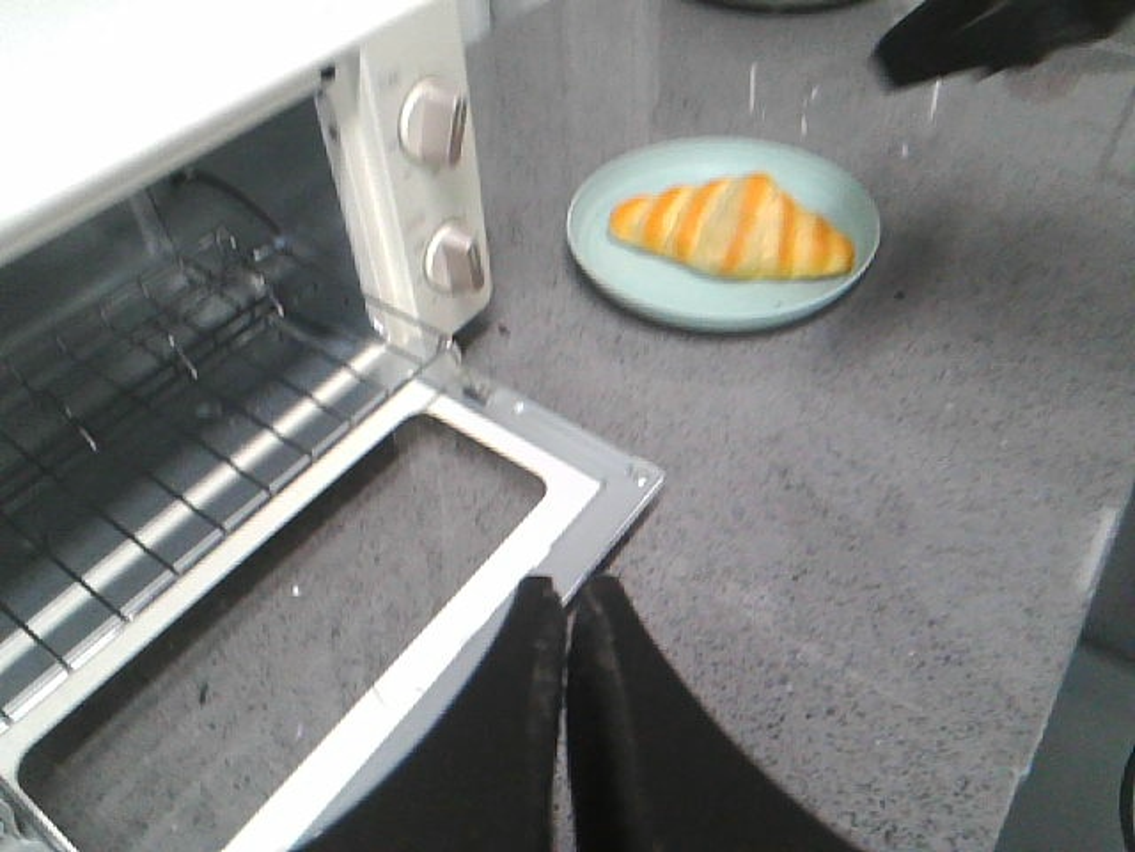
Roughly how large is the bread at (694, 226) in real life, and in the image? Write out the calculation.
Real size ≈ 14.4 cm
Edge pixels: (609, 226), (832, 226)
Size in the image = 832 - 609 = 223 px
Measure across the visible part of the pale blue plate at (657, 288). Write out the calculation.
Real size ≈ 19.9 cm
Edge pixels: (568, 234), (878, 234)
Size in the image = 878 - 568 = 310 px
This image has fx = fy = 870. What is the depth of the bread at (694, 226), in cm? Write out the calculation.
Depth = focal length · real size / size in the image = 870 · 14.4 / 223 = 56.2 cm
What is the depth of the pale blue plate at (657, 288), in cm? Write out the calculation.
Depth = focal length · real size / size in the image = 870 · 19.9 / 310 = 55.8 cm
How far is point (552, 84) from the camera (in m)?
0.77
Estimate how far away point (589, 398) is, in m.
0.49
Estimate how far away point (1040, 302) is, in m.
0.53
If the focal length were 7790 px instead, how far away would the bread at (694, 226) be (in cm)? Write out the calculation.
Depth = focal length · real size / size in the image = 7790 · 14.4 / 223 = 503.0 cm
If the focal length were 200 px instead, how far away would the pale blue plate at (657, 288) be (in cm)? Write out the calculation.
Depth = focal length · real size / size in the image = 200 · 19.9 / 310 = 12.8 cm
